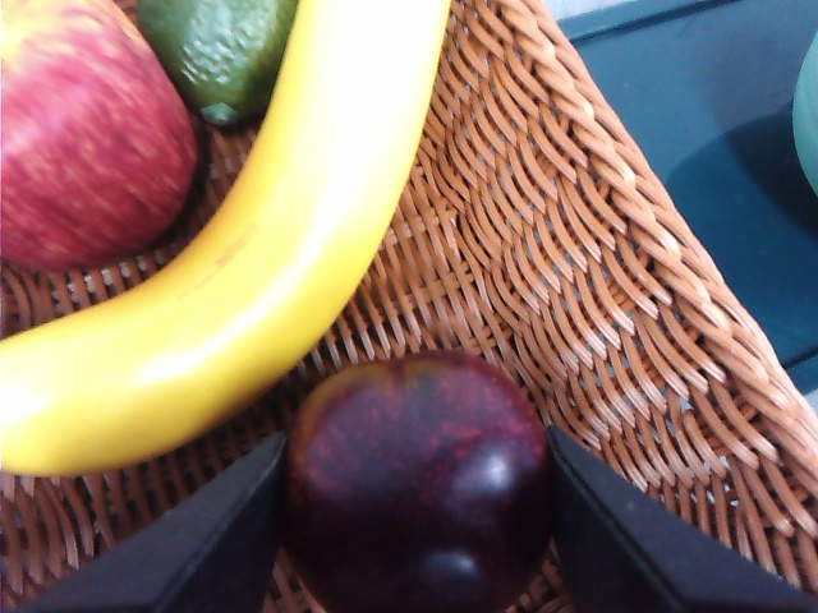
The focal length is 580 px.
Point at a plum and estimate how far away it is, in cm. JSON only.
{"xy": [418, 485], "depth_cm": 9.4}
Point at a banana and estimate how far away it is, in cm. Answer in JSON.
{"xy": [231, 268], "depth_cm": 13.5}
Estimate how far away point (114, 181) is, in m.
0.137
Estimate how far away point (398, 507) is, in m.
0.094
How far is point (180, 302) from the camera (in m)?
0.135
